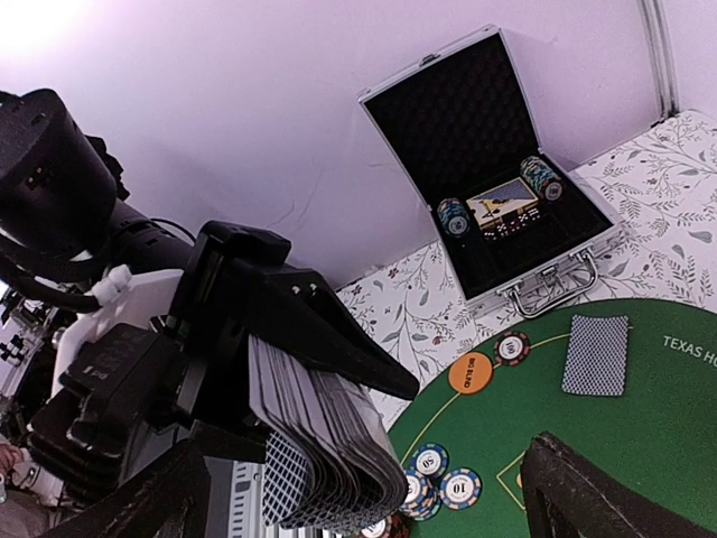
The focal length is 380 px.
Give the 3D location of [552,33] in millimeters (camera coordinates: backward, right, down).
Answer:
(-428, 275, -335)

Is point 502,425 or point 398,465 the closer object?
point 398,465

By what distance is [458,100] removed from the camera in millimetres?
460

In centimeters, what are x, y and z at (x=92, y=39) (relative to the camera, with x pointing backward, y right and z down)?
(-38.6, -38.5, -32.6)

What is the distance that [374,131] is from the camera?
521mm

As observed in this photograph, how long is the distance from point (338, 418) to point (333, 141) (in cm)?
47.6

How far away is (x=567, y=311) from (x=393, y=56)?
14.99 inches

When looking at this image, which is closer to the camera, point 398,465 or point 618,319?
point 398,465

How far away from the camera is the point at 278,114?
1.626ft

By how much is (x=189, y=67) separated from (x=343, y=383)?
493mm

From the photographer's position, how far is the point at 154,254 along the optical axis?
158mm

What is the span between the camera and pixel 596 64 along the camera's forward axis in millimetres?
454

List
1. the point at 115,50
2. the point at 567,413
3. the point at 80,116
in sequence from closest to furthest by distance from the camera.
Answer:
the point at 567,413 → the point at 115,50 → the point at 80,116

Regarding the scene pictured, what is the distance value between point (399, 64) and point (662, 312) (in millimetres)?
434

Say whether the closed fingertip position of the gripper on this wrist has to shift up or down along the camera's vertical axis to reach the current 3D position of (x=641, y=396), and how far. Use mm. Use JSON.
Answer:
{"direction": "down", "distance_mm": 64}

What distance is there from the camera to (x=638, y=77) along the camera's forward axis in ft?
1.51

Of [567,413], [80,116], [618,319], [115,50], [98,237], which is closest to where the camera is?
[98,237]

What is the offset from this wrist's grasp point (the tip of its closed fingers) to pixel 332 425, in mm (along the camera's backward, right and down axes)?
(-11, -10, -6)

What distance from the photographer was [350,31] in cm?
42.9

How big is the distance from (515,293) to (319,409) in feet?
1.12

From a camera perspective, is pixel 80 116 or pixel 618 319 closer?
pixel 618 319

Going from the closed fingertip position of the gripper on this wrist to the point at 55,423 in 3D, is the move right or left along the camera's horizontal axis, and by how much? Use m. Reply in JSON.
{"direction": "left", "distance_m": 0.068}

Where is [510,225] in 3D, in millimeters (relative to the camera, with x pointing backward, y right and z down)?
(-473, 196, -54)

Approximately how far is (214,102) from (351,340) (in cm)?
45.1

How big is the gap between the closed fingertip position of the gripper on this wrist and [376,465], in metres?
0.009

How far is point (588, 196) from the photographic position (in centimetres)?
41.0

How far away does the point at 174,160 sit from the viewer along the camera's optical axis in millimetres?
521
